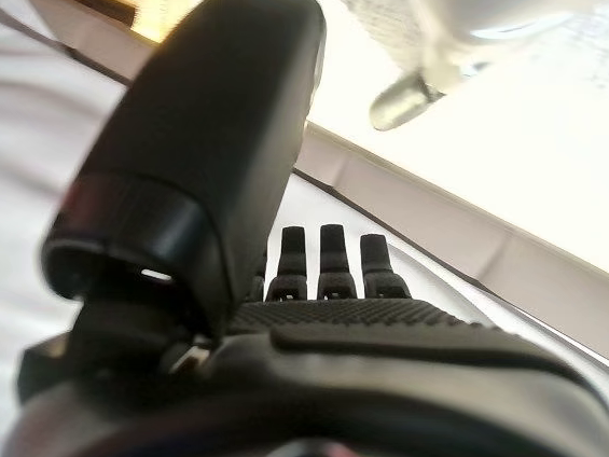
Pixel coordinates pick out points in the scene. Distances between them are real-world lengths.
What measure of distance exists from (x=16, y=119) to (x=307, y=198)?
390mm

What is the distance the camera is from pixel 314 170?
0.478m

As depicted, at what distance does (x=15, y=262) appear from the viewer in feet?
1.279

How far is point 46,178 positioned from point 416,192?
0.479 metres

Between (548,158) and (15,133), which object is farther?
(548,158)

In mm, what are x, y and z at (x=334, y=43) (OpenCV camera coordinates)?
(59, -365, 637)

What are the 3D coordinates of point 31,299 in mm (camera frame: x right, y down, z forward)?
(-343, 89, 397)

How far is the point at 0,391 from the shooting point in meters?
0.467

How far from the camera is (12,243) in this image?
0.386 meters

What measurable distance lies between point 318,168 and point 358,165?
5.8 cm

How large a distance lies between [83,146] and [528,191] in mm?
711

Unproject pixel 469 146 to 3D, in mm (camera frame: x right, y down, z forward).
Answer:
(298, -151, 605)

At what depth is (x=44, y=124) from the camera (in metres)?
0.401

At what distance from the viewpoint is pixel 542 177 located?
0.590 m

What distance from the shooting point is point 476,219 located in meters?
0.462

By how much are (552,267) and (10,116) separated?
76.2 centimetres

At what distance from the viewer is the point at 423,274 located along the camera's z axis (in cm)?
43.9

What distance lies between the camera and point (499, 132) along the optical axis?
0.584 metres

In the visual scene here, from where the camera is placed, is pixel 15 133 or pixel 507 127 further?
pixel 507 127
